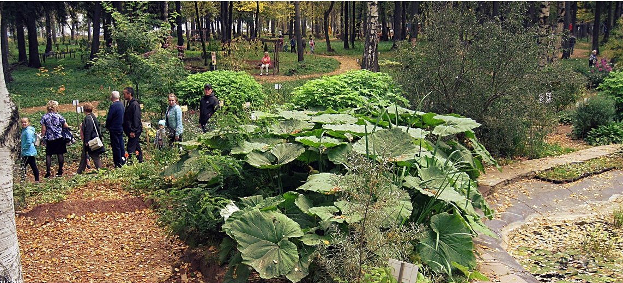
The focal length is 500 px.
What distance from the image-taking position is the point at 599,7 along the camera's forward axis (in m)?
29.3

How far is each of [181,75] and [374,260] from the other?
9.25 m

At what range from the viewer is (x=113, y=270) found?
4216mm

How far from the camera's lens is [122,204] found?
5.67 meters

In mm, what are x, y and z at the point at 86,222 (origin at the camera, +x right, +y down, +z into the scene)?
(-2356, 849, 5239)

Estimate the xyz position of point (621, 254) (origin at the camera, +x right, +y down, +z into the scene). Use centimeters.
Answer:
(331, 122, 535)

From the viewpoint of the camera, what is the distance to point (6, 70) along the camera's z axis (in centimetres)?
2034

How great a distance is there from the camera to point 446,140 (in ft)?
20.8

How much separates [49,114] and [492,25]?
7652 mm

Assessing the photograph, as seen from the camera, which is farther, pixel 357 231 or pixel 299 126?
pixel 299 126

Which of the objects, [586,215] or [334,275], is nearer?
[334,275]

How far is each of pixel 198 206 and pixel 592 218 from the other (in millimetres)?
5064

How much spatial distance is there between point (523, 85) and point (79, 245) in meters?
6.61

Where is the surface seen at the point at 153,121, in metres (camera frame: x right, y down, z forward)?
(-3.52, -0.44, 11.18)

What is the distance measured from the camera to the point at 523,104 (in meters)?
7.98

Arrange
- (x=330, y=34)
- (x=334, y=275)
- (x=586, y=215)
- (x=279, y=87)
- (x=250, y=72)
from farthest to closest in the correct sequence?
(x=330, y=34) → (x=250, y=72) → (x=279, y=87) → (x=586, y=215) → (x=334, y=275)

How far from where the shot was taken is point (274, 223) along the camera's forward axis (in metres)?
3.60

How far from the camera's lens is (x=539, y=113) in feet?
28.8

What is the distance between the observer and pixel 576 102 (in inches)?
514

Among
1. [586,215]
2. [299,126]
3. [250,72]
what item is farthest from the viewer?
[250,72]

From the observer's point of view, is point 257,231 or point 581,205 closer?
point 257,231

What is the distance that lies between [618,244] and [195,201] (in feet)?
15.5

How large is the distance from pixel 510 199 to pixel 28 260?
561 cm
